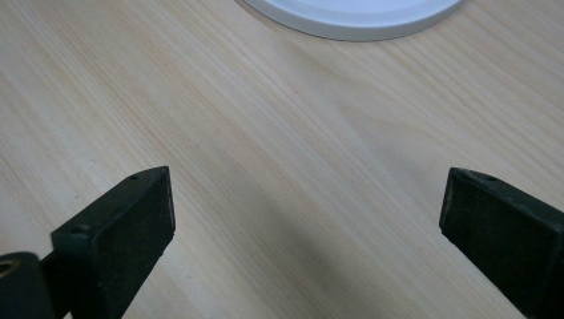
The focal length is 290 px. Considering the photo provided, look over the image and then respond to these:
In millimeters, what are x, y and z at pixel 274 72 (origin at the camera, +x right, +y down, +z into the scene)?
(-4, -54, 179)

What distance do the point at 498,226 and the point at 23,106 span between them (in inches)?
9.11

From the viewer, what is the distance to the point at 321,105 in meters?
0.174

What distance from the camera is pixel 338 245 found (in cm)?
15.2

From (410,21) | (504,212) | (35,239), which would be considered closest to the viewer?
(504,212)

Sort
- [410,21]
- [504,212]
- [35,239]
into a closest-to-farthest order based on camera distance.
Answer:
1. [504,212]
2. [35,239]
3. [410,21]

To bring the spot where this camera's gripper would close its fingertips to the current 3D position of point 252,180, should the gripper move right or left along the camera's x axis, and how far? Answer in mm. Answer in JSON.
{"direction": "left", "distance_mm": 25}

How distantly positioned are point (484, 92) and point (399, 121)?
61 mm

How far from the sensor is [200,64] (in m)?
0.179

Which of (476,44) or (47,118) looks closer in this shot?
(47,118)

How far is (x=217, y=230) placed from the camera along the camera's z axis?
0.152 metres

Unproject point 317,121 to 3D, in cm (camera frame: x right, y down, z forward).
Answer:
(2.1, -2.2, 17.1)

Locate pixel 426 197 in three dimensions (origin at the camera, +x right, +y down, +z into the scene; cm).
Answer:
(8.1, 2.1, 16.1)

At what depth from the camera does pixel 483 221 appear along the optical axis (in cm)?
7.7

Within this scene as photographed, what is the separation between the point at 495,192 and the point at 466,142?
113 millimetres

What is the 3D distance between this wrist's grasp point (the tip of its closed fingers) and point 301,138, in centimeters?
5.8

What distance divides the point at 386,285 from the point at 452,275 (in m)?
0.036

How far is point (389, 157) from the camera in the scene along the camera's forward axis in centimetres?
16.6

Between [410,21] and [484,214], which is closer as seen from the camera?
[484,214]

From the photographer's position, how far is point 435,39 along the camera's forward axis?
190 mm

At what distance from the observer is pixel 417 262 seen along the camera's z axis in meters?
0.151

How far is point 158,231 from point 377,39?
172 millimetres

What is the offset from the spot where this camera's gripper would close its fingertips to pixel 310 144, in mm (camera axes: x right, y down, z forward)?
(8, -15, 55)

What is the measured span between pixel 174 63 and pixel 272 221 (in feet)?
0.373

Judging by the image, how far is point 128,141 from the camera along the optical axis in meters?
0.164

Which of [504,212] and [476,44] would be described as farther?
[476,44]

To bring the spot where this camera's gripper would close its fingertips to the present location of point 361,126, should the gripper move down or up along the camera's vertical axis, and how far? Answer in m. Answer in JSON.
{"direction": "up", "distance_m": 0.026}
